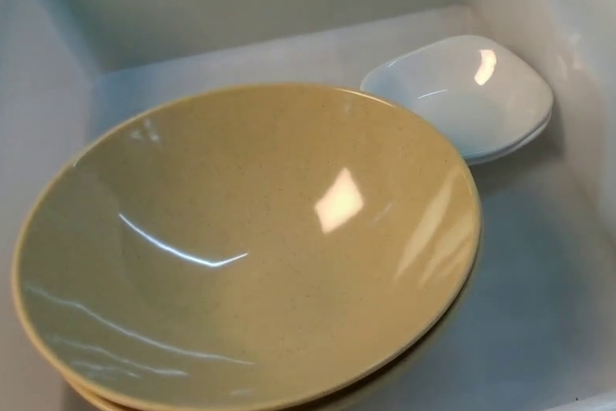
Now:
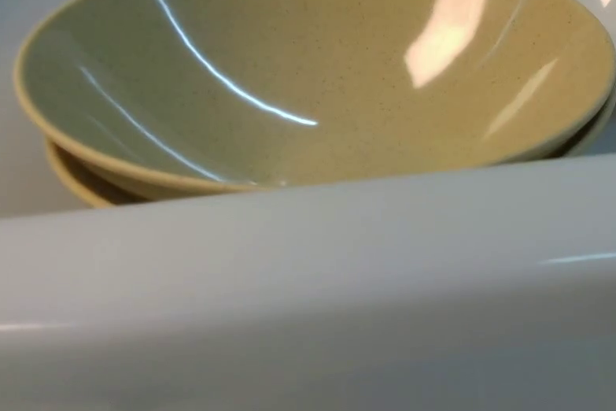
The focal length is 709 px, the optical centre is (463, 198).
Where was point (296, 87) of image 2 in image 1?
[235, 216]
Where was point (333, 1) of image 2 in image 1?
[253, 139]
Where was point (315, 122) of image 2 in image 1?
[255, 245]
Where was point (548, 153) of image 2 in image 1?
[434, 325]
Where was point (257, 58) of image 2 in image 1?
[198, 200]
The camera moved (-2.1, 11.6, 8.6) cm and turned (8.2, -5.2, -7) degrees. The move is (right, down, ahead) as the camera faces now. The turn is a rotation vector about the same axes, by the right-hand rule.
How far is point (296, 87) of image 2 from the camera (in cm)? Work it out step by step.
Match in image 1: (235, 216)
Lens distortion: small
Corrected for the turn = (235, 216) rotated by (-8.2, 5.2, 7) degrees = (295, 293)
Shift in y = 293 - 87 = 206 px
Pixels from centre = 293 - 198 = 95 px
Depth = (focal length × move down - pixels from centre × move ahead) / shift = (709 × 11.6 - 95 × 8.6) / 206 = (8224.4 - 817) / 206 = 7407.4 / 206 = 36.0 cm
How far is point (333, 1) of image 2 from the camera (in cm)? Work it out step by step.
Match in image 1: (253, 139)
Lens distortion: small
Corrected for the turn = (253, 139) rotated by (-8.2, 5.2, 7) degrees = (324, 220)
Shift in y = 220 - 1 = 219 px
Pixels from centre = 220 - 198 = 22 px
Depth = (focal length × move down - pixels from centre × move ahead) / shift = (709 × 11.6 - 22 × 8.6) / 219 = (8224.4 - 189.2) / 219 = 8035.2 / 219 = 36.7 cm
